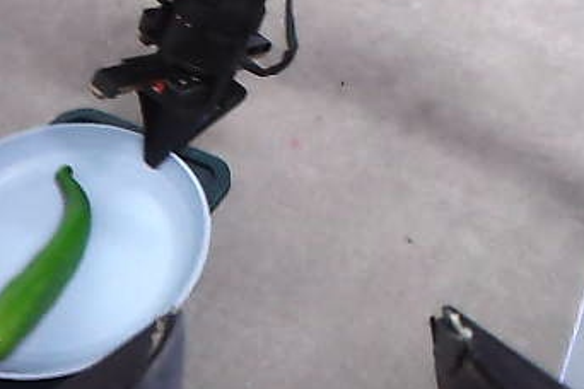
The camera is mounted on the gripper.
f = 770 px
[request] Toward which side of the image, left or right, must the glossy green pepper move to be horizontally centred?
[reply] right
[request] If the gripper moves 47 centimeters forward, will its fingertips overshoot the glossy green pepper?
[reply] Yes
